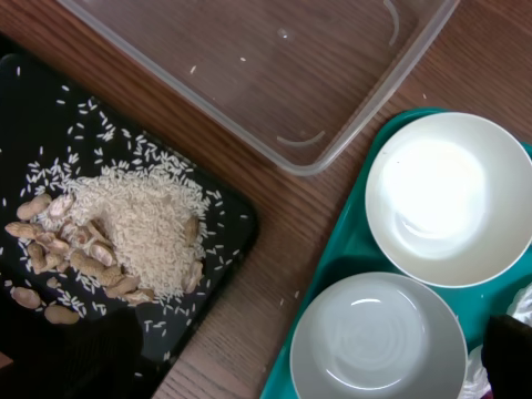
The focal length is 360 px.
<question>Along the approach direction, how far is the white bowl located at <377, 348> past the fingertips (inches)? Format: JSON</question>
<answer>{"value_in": 5.3}</answer>
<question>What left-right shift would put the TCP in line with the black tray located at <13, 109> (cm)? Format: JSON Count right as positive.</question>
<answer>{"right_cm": -24.4}</answer>
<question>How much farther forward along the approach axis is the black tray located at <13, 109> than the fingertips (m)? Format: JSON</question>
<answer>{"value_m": 0.222}</answer>
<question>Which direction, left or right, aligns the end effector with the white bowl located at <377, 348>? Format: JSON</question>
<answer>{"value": "right"}</answer>
